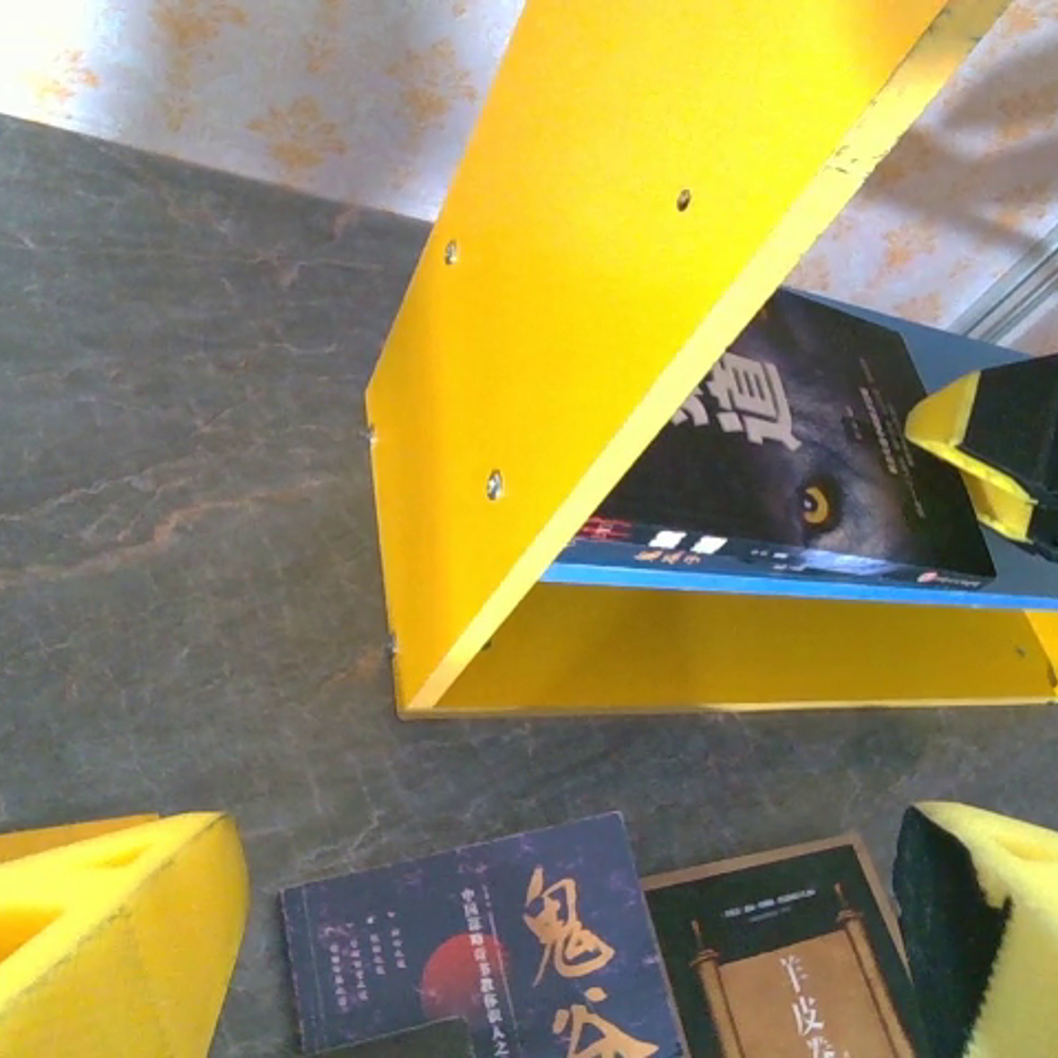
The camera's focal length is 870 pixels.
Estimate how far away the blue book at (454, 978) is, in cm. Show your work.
Actual size ≈ 14.7 cm
Opposite edges: (297, 1015), (654, 932)
Size in pixels = sqrt((654 - 297)^2 + (1015 - 932)^2) = 367 px
Distance = focal length * actual size / size in pixels = 870 * 14.7 / 367 = 34.8 cm
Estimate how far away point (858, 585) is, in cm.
37.7
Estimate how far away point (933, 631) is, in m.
0.60
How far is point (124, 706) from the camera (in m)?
0.35
